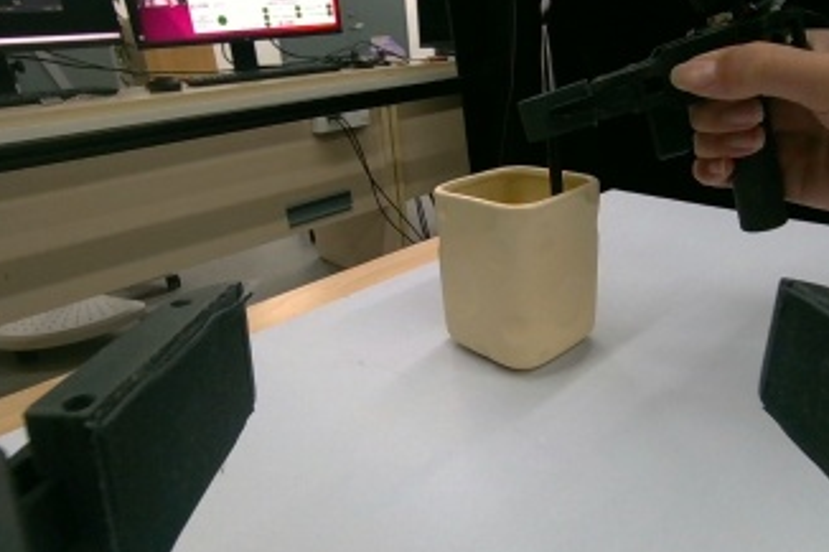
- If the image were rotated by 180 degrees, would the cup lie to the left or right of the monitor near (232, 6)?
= left
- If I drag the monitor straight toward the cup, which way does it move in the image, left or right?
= right
